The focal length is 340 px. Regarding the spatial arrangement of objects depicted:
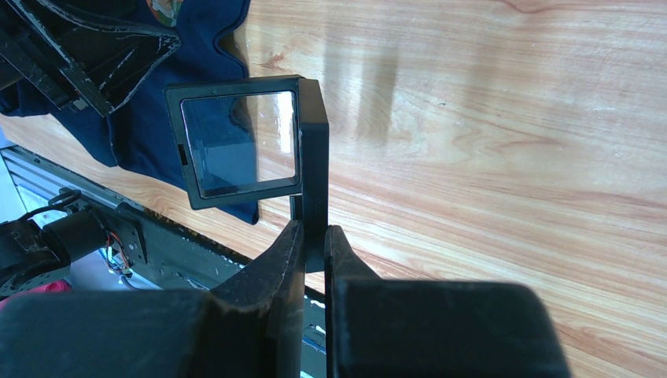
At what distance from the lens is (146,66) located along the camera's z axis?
0.845ft

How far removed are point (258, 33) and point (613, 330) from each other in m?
0.301

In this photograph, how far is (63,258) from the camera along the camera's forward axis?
44.0 centimetres

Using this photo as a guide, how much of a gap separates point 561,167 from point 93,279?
754 millimetres

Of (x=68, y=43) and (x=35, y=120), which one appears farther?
(x=35, y=120)

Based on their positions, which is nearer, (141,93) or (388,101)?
(388,101)

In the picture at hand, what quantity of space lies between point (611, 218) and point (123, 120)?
0.421 m

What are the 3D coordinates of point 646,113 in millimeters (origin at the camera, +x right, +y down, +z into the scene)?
(148, -35, 156)

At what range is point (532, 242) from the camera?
20.5 cm

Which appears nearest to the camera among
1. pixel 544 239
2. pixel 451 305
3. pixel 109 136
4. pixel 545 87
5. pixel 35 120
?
pixel 451 305

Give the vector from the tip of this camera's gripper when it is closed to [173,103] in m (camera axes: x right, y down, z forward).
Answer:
(-0.068, -0.057, 0.009)

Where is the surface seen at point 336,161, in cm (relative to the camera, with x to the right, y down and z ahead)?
(0.5, -1.9, 25.4)

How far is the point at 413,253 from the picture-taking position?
252mm

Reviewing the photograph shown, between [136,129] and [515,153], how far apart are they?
354 mm

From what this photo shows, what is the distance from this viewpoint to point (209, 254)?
0.397 m

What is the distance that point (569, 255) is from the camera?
0.647 ft

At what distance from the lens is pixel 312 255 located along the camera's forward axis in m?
0.136

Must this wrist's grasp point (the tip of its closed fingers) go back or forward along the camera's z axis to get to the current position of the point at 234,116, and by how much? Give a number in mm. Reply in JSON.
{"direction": "forward", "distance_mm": 20}

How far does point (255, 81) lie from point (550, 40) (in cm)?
14.6

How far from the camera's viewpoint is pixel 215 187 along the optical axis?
0.183 metres

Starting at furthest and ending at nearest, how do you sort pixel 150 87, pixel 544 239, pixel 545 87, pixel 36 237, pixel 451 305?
1. pixel 36 237
2. pixel 150 87
3. pixel 544 239
4. pixel 545 87
5. pixel 451 305

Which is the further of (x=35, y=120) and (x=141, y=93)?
(x=35, y=120)

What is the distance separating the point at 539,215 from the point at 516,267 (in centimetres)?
4.0

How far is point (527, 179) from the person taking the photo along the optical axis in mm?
193

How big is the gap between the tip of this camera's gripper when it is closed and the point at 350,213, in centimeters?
12.0

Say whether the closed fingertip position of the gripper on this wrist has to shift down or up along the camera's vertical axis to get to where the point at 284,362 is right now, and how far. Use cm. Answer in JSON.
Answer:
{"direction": "down", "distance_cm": 2.8}

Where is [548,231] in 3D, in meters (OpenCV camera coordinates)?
(0.129, 0.027, 0.198)
